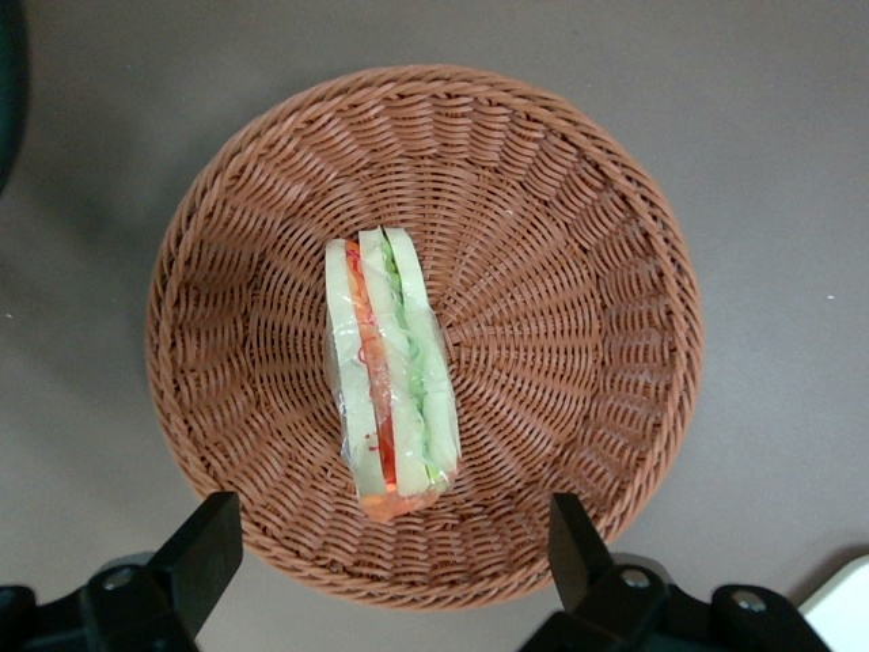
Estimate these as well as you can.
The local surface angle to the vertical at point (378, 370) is 46 degrees.
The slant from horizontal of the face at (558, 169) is 60 degrees.
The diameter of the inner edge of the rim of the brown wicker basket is 27.2 cm.
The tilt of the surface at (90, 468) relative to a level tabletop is 0 degrees.
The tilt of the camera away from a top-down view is 8 degrees.
